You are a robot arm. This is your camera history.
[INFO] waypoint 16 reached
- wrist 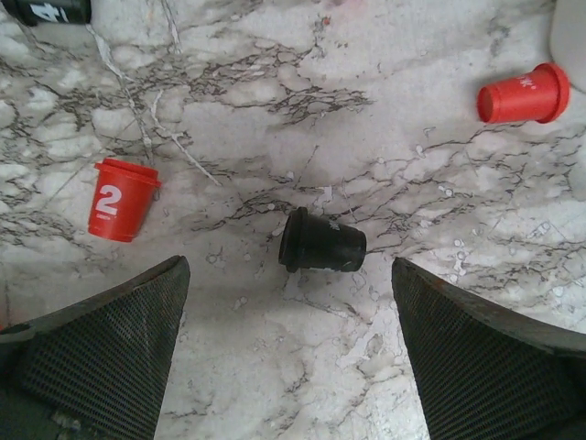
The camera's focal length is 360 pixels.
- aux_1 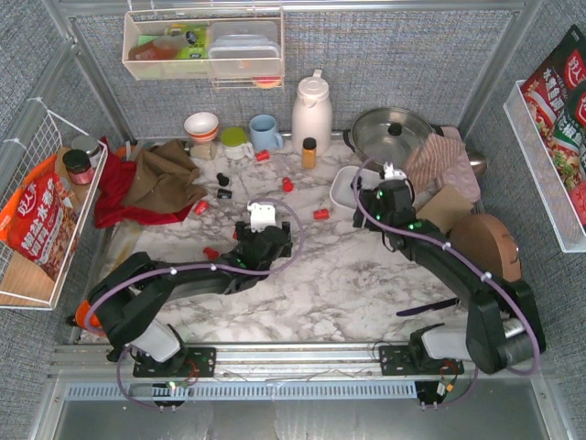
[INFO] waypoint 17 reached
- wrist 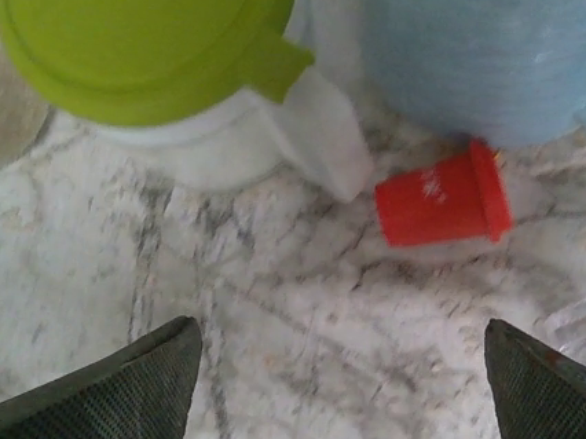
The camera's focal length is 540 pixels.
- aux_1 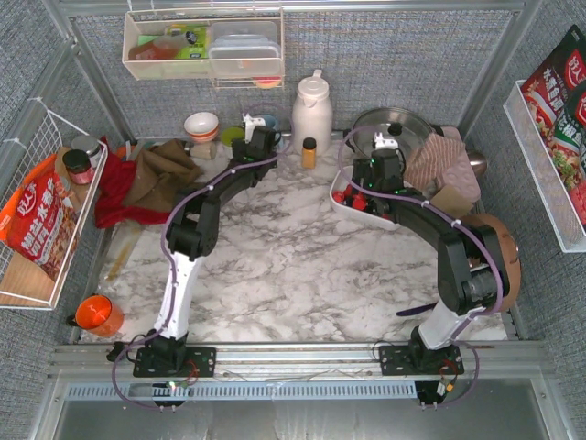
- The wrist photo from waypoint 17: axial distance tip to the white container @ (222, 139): 5 centimeters
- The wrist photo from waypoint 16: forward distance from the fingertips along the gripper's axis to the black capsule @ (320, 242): 3 centimeters
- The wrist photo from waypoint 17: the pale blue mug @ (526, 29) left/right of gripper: right
